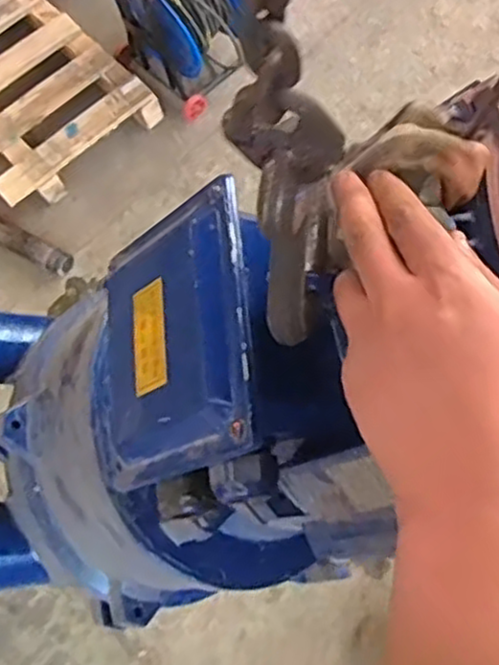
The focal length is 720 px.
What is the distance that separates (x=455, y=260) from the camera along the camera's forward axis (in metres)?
0.318

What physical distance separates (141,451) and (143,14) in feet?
4.520

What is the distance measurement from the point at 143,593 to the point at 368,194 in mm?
520

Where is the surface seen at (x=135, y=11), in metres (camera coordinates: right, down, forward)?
(-0.262, -0.738, 1.564)

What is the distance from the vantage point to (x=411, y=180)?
14.39 inches

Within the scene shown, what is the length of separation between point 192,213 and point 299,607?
1.271 meters

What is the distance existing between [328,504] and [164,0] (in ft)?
4.389

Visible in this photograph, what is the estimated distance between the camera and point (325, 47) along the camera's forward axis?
1.757 meters

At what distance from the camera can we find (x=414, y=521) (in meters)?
0.321

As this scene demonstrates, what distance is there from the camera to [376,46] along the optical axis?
5.788 ft

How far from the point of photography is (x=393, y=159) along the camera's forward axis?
0.369 meters

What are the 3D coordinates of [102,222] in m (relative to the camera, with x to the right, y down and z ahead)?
(-0.353, -0.277, 1.761)

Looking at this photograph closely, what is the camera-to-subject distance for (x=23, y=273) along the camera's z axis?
1692 mm

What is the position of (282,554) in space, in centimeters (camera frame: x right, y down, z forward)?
(3.2, 19.1, 69.4)

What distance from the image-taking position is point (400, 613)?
33.3cm

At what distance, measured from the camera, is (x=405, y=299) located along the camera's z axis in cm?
31.5

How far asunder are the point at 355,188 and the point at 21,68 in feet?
5.296

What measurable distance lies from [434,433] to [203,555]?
0.405 m
